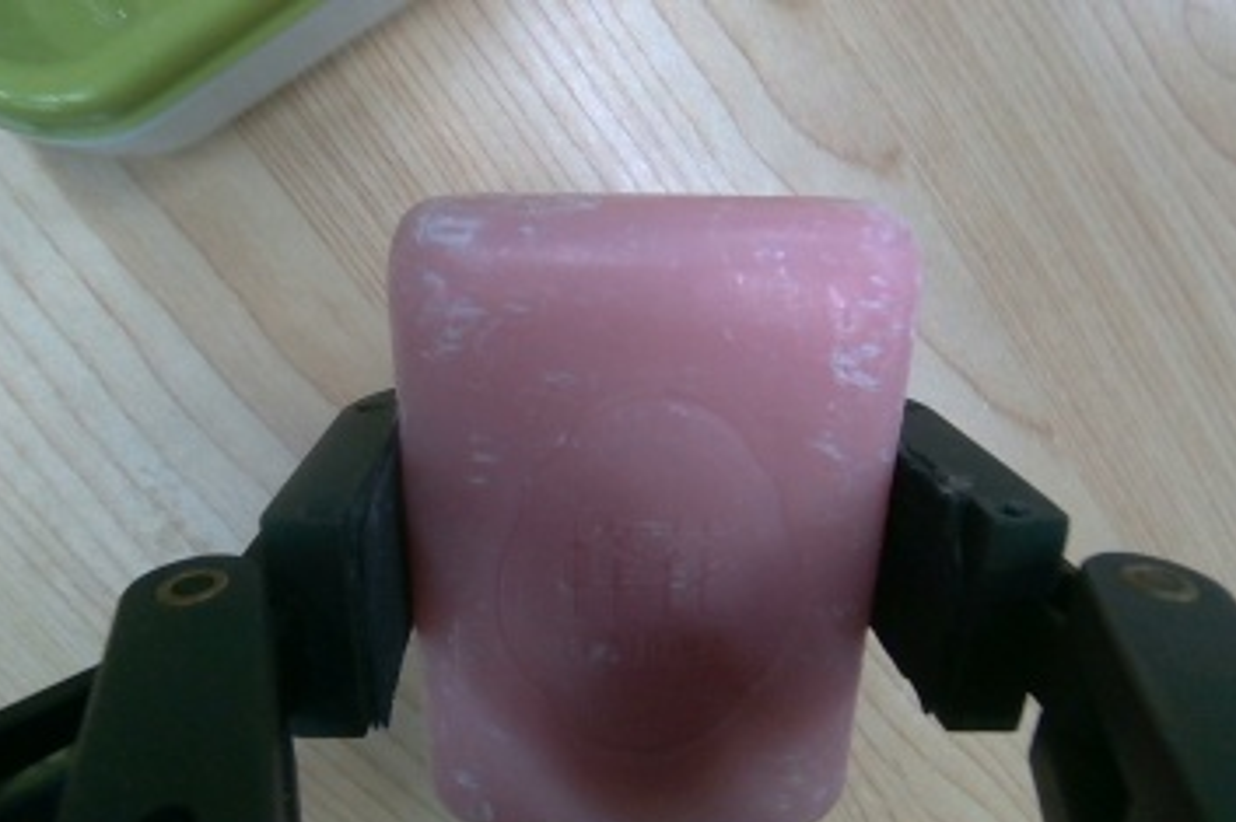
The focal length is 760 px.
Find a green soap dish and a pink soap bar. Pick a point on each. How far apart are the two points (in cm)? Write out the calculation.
Green soap dish: at (117, 78), depth ≈ 9.3 cm
Pink soap bar: at (653, 344), depth ≈ 7.0 cm
Difference in the image plane ≈ 7.3 cm
Depth difference = 9.3 − 7.0 = 2.3 cm
Total distance = √(difference in the image plane² + depth difference²) = √(7.3² + 2.3²) = 7.7 cm
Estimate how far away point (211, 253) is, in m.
0.133
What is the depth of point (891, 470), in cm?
7.7
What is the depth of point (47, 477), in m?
0.139
